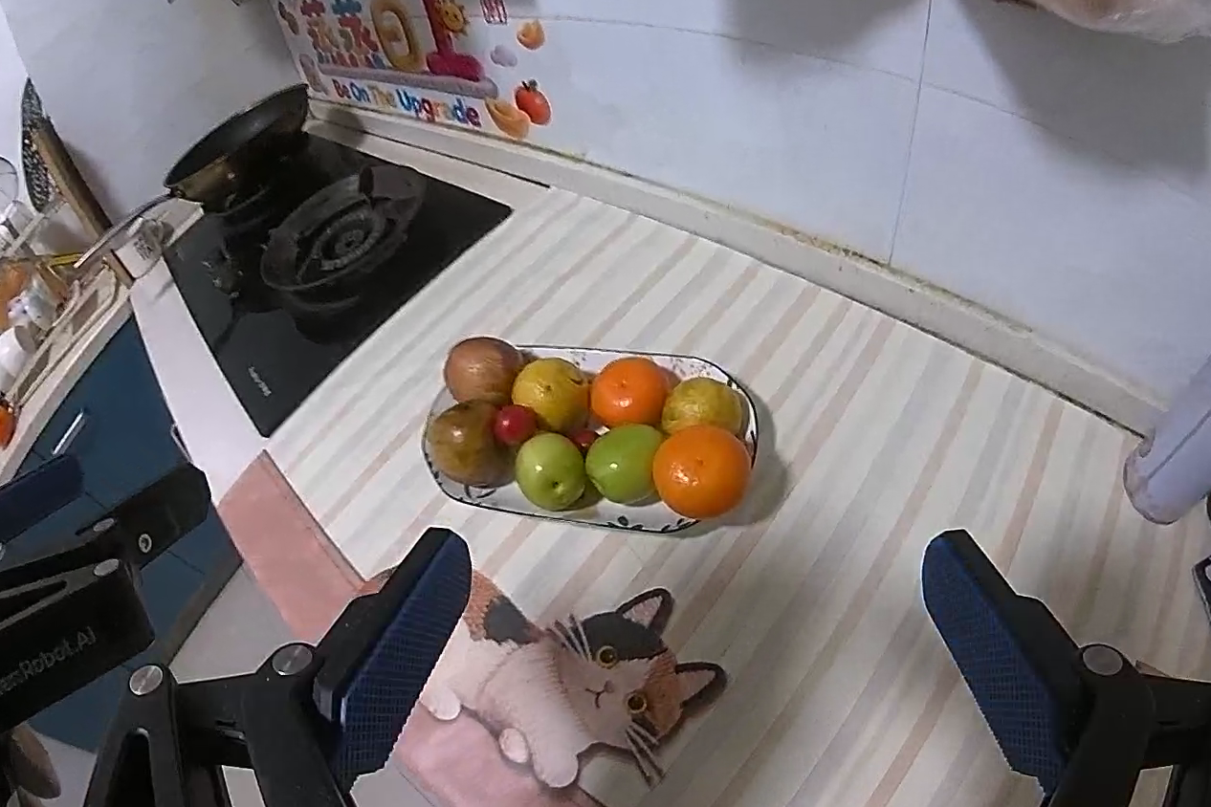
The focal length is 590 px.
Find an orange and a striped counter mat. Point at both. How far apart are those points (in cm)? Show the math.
Orange: at (627, 391), depth: about 44.0 cm
Striped counter mat: at (891, 410), depth: about 47.5 cm
Gap in the image plane: about 21.4 cm
Depth gap = 47.5 - 44.0 = 3.5 cm
Total distance = sqrt(gap in the image plane^2 + depth gap^2) = sqrt(21.4^2 + 3.5^2) = 21.7 cm
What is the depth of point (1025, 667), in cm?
7.0
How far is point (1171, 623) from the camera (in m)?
0.326
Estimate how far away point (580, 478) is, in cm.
41.1
